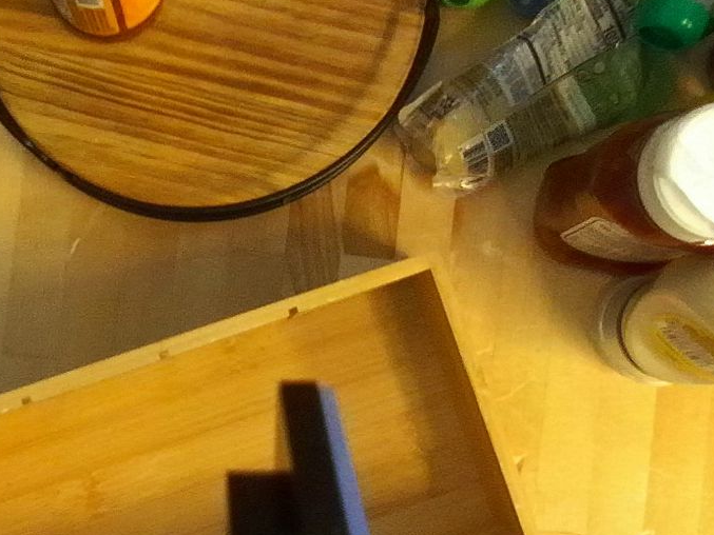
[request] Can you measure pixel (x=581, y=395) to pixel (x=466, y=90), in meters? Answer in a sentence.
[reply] Taking depth into account, pixel (x=581, y=395) and pixel (x=466, y=90) are 0.167 metres apart.
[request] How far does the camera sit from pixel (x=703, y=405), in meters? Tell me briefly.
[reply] Judging by eye, pixel (x=703, y=405) is 0.594 metres from the camera.
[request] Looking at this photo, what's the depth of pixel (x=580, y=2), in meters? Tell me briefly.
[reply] Pixel (x=580, y=2) is at a depth of 0.572 metres.
